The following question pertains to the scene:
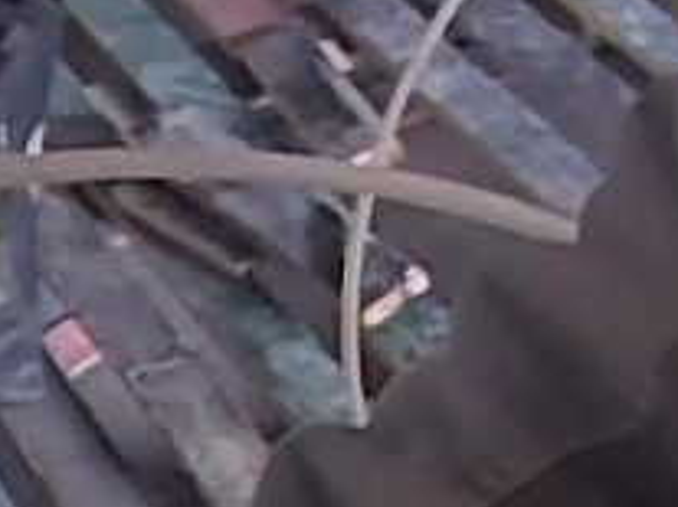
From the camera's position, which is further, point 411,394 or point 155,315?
point 155,315

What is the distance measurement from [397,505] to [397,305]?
0.918 m

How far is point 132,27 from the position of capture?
1537mm

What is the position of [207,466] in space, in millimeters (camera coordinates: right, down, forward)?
(-84, 137, 1232)

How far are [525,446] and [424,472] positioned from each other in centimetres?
2.1

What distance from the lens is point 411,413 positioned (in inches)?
15.63

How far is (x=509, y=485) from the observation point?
14.47 inches

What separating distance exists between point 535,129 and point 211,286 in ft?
0.946

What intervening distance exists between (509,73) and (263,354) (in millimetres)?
357

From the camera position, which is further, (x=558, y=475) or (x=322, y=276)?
(x=322, y=276)

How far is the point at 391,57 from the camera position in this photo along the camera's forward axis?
5.034 feet

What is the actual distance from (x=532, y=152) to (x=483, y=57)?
0.131 meters

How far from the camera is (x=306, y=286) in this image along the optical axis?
131.9cm

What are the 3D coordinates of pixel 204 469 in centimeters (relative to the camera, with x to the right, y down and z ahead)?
(-8.6, 13.9, 123.1)

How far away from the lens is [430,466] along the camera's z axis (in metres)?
0.381

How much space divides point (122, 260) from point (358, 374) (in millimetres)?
188

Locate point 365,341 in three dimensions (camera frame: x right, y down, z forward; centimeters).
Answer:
(1.8, 6.0, 129.7)

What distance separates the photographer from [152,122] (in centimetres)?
144.5

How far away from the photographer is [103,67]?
1494mm

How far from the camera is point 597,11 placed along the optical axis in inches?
61.78
